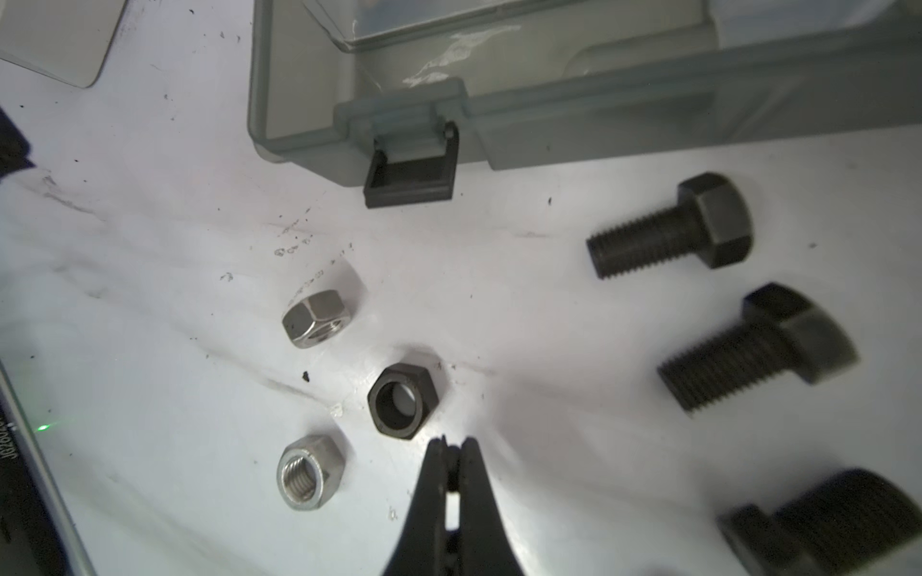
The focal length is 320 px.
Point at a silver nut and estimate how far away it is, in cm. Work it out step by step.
Location: (312, 464)
Edges: (291, 444), (328, 500)
Size in the image = √((328 − 291)² + (500 − 444)²) = 67 px
True size ≈ 2.6 cm
Distance from the camera = focal length × true size ÷ size in the image = 320 × 2.6 ÷ 67 = 12.4 cm
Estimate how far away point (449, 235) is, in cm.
13.4
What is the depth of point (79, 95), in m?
0.215
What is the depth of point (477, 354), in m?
0.127
